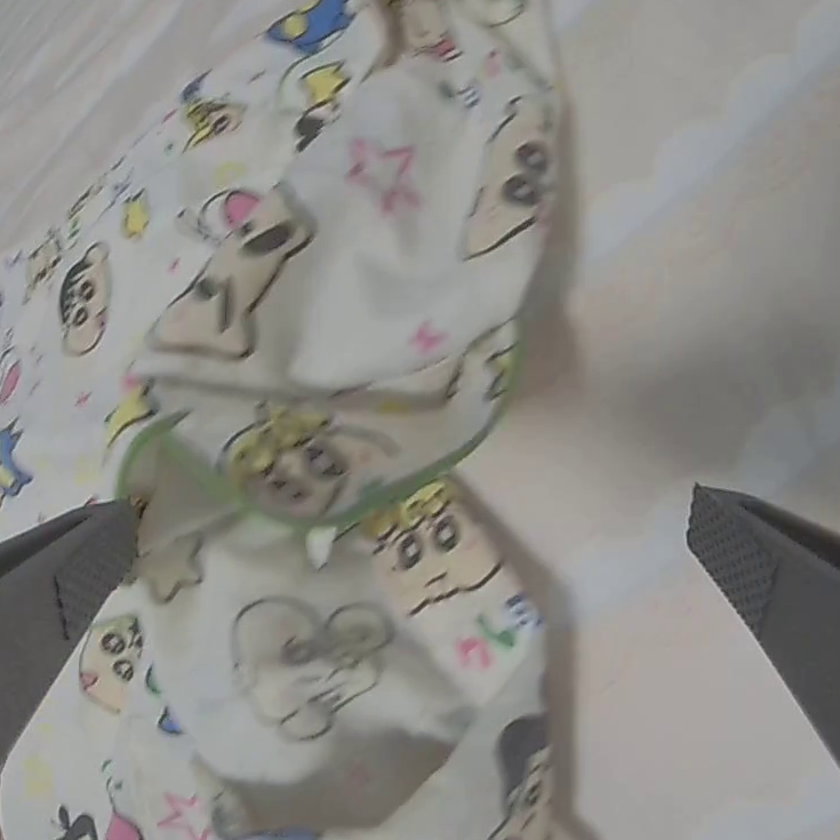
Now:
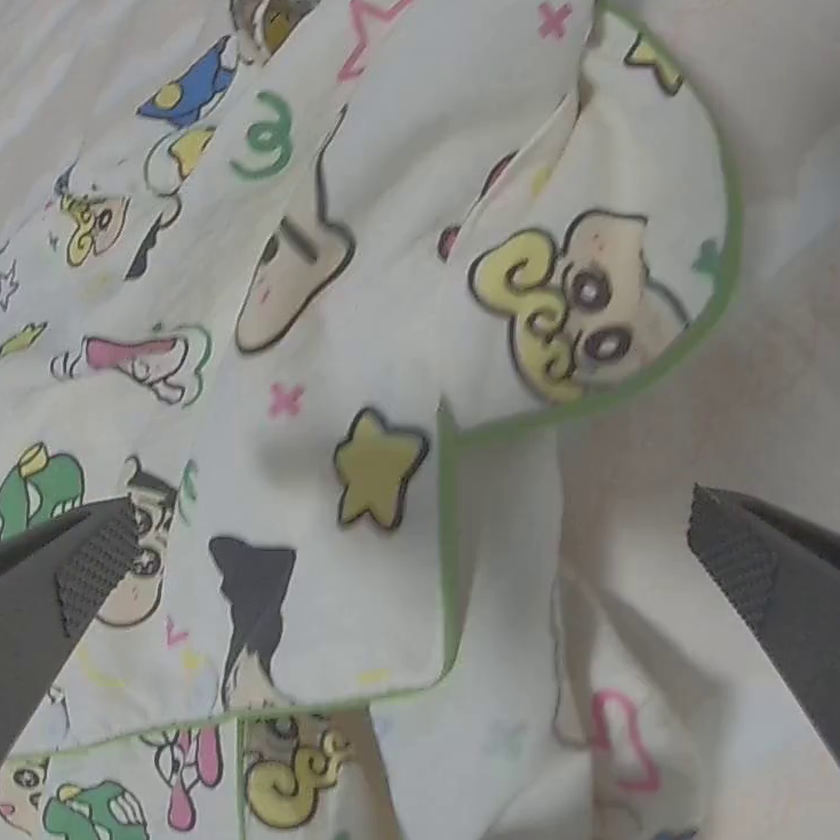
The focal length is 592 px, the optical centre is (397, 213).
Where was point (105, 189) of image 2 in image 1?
[235, 97]
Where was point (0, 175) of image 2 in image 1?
[110, 108]
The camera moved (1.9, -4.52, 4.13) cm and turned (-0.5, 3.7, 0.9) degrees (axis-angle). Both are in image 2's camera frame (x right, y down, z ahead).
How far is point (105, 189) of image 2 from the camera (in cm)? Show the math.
Same point in image 1: (235, 97)
Lens distortion: too large to triangulate
Depth ~ 19.7 cm
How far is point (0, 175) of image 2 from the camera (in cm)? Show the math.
Same point in image 1: (110, 108)
Lens distortion: too large to triangulate
Depth ~ 29.7 cm
